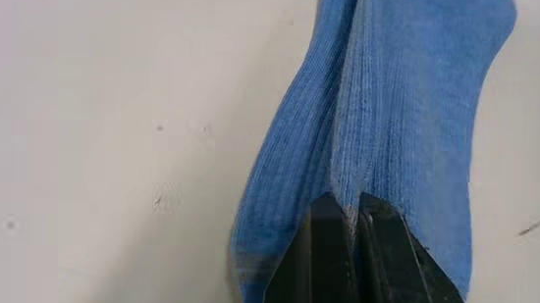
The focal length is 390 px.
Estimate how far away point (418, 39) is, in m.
0.156
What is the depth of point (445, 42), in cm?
16.0
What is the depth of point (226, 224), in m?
0.127
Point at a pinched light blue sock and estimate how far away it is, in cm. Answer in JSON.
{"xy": [375, 117], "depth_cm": 11.4}
